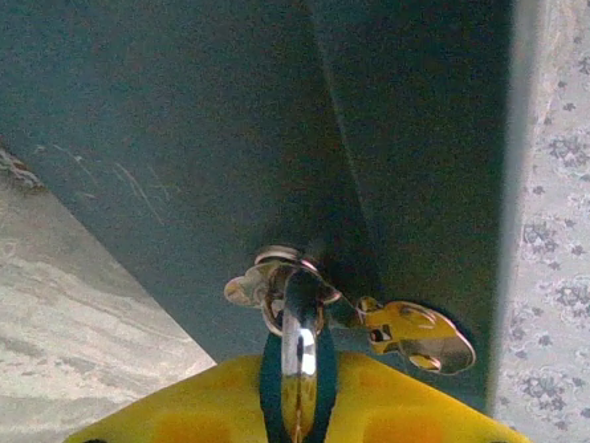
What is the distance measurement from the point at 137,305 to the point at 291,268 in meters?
0.091

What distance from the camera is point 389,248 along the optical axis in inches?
2.93

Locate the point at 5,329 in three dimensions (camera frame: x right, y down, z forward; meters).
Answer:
(-0.069, 0.026, 0.124)

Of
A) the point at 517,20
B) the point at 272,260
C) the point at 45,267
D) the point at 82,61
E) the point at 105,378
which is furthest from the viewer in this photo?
the point at 105,378

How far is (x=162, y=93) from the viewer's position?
2.53 inches

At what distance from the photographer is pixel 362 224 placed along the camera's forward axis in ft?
0.236

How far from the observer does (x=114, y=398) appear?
0.164 m

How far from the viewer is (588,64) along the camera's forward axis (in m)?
0.661

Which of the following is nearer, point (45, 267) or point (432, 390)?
point (432, 390)

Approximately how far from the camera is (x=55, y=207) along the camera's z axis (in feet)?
0.406

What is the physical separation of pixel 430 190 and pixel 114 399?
5.48 inches

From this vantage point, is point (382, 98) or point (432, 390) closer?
point (382, 98)

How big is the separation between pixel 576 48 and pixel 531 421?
0.472 meters

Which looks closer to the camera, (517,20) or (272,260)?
(517,20)

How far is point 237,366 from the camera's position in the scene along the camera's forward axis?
0.086 m

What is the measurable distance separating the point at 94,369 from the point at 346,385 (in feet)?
0.329

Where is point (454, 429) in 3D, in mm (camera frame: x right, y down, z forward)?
(20, 26, 67)

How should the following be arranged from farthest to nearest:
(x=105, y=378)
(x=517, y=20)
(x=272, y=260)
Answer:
(x=105, y=378) → (x=272, y=260) → (x=517, y=20)

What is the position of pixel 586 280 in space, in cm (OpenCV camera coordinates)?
(34.8, 7.0, 62.7)

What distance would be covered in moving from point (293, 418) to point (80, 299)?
9.0 centimetres

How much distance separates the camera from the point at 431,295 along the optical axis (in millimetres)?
81

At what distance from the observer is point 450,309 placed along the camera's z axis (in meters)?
0.082

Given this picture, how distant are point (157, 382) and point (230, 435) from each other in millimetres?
120
